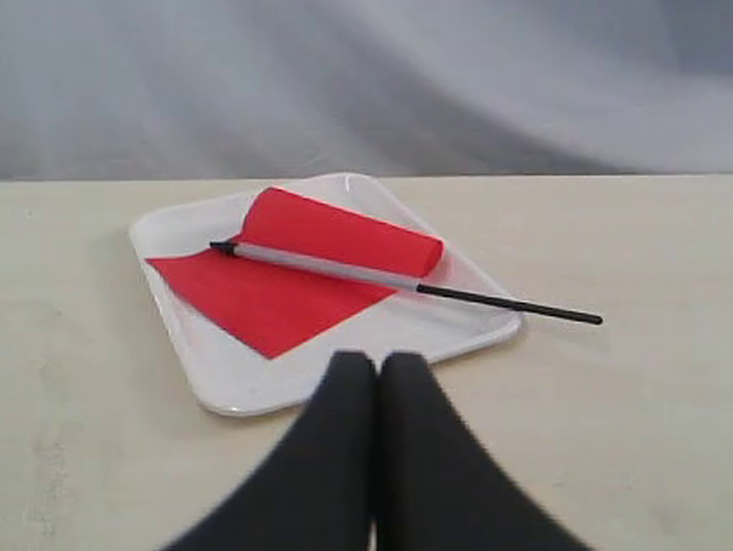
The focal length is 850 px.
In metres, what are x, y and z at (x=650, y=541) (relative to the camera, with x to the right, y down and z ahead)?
(0.112, 0.104, 0.353)

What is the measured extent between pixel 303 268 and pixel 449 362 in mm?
125

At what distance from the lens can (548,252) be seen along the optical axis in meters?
0.551

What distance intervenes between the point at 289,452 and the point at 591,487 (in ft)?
1.031

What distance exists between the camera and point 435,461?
0.290 feet

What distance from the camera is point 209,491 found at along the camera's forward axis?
1.251ft

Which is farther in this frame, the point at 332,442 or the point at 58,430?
the point at 58,430

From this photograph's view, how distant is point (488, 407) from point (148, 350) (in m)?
0.186

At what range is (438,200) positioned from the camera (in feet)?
2.034

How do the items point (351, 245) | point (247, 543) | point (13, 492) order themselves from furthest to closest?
point (351, 245) > point (13, 492) > point (247, 543)

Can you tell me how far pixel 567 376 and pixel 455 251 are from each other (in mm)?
124

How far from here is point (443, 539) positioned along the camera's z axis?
74mm

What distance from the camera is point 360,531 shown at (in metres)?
0.077

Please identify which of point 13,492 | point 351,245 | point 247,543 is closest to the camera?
point 247,543

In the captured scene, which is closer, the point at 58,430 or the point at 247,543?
the point at 247,543

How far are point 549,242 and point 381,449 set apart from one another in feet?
1.575

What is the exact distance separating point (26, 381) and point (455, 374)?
0.222 metres

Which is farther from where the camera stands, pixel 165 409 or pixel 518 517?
pixel 165 409

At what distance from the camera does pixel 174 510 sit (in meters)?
0.373

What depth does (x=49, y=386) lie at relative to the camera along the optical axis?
1.465 ft

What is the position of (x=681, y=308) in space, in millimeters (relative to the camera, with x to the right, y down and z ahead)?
(178, 18, 492)

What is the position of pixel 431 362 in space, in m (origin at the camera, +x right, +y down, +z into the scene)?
(0.034, 0.045, 0.449)

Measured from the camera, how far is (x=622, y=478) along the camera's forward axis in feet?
1.253
